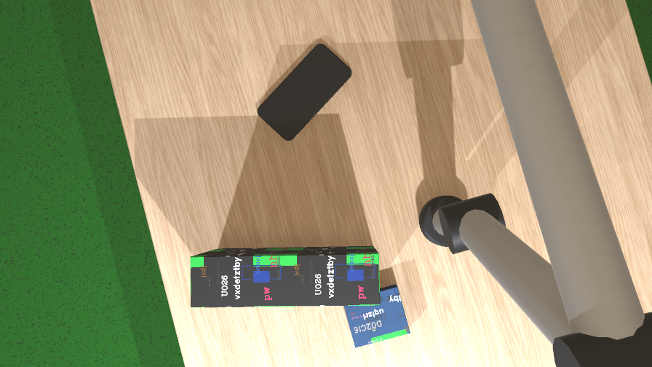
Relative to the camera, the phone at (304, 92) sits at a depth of 86 centimeters.
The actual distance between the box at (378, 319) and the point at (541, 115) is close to 50 centimeters.
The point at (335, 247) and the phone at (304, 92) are 23 centimeters apart.
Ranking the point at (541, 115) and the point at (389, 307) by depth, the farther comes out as the point at (389, 307).
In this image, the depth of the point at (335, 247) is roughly 82 centimeters.
